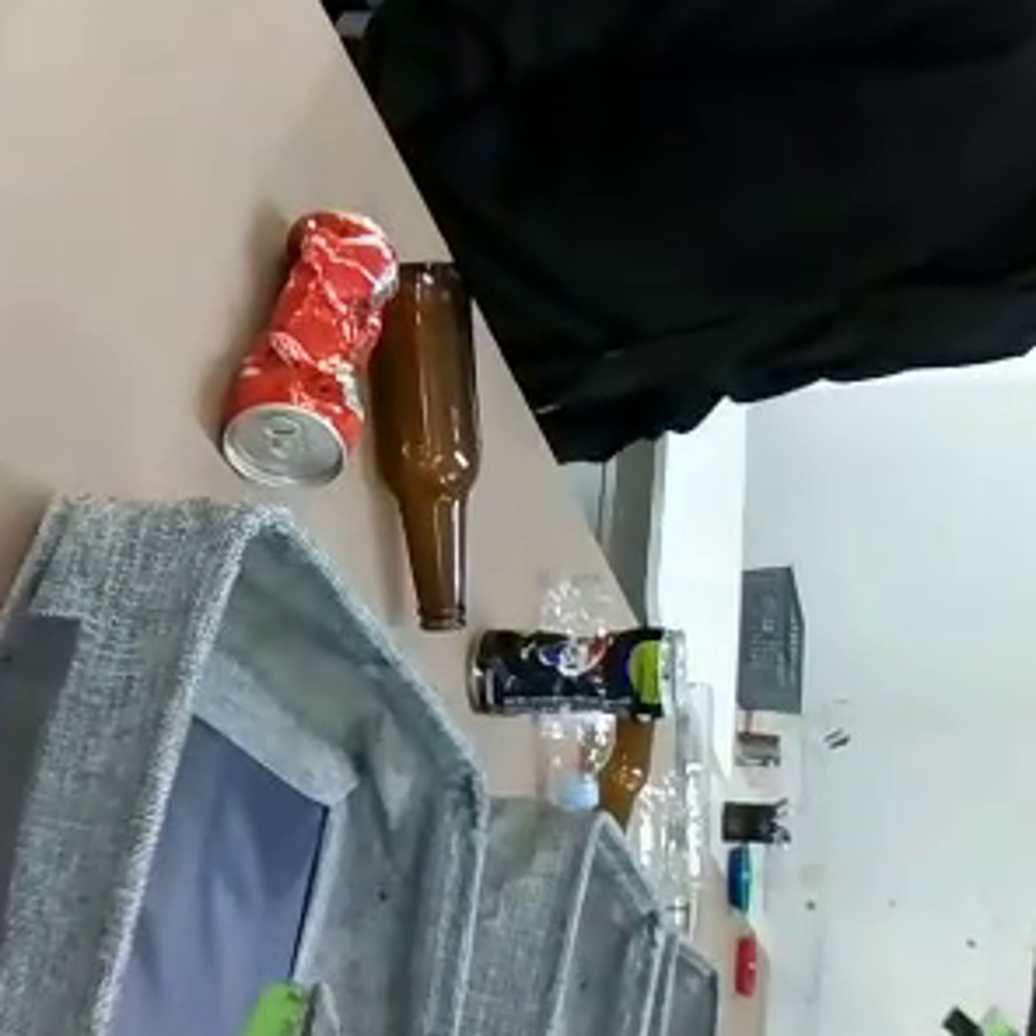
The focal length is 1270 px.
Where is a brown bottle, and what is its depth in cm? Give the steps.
Location: (428, 362)
Edge pixels: (425, 264), (425, 628)
Apparent span = 628 − 264 = 364 px
Physical span ≈ 19.3 cm
Depth = focal length × physical span / apparent span = 1270 × 19.3 / 364 = 67.3 cm
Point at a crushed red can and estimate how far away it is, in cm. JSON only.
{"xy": [295, 397], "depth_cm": 50.3}
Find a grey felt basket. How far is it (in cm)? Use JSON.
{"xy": [155, 617], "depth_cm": 35.3}
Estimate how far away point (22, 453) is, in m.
0.398
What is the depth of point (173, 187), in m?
0.478
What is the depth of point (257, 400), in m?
0.501
